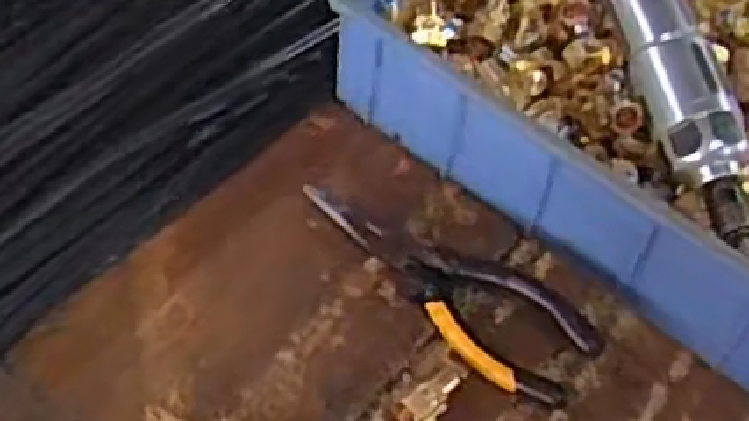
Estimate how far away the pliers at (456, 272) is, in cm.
53.0
